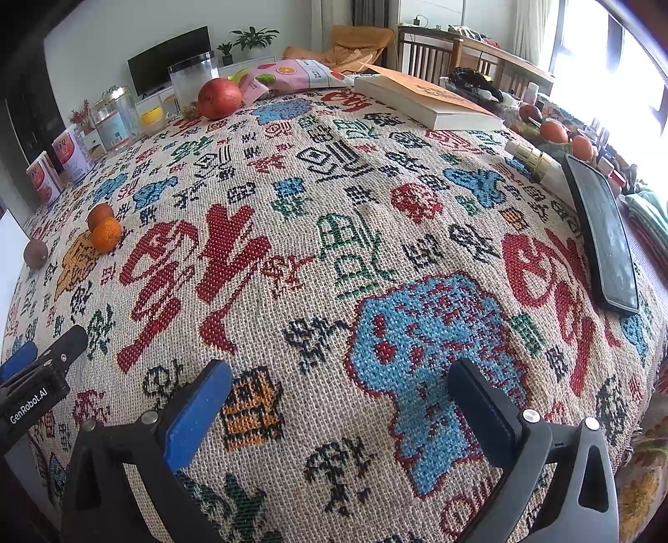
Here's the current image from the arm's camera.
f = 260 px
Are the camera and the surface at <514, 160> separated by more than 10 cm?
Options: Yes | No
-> Yes
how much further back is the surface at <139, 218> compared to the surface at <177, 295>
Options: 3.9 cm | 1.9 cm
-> 3.9 cm
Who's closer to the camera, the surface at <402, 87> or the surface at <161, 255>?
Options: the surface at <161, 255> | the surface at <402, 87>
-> the surface at <161, 255>
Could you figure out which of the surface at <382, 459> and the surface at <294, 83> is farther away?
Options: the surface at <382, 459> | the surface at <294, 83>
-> the surface at <294, 83>
